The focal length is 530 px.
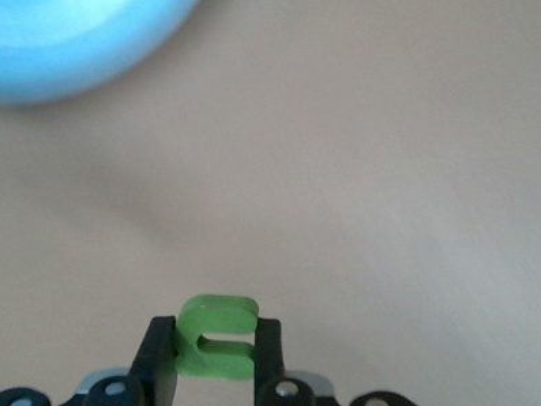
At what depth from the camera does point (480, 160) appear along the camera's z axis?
25.8cm

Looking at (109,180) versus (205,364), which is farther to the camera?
(109,180)

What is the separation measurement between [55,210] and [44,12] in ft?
0.29

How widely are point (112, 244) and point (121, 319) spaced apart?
0.121 feet

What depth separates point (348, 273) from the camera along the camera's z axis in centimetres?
26.1

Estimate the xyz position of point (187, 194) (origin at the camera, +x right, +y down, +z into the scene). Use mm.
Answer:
(-39, -4, 248)

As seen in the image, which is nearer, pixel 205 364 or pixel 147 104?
pixel 205 364

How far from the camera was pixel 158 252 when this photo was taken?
0.25m

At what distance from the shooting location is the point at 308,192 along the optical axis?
0.25 meters

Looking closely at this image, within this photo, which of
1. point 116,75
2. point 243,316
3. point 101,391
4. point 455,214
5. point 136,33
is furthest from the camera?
point 455,214

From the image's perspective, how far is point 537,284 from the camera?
0.27m

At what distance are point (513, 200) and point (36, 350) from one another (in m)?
0.24

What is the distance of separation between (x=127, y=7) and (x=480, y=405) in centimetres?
25.6

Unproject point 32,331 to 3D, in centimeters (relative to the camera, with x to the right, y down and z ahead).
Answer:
(-11.5, 6.2, 25.2)

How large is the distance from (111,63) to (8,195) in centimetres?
8.2

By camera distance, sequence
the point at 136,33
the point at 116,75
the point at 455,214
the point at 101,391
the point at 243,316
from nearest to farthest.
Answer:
the point at 101,391 < the point at 243,316 < the point at 136,33 < the point at 116,75 < the point at 455,214

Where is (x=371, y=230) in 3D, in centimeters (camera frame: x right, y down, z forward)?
(4.8, 1.3, 25.8)

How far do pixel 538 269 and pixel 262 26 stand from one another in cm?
18.0

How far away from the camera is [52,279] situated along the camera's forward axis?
249mm

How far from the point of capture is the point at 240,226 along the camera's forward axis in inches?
9.94

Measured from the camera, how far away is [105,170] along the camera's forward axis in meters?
0.24

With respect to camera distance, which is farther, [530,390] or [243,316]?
[530,390]

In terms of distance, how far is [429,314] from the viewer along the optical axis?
0.877 feet
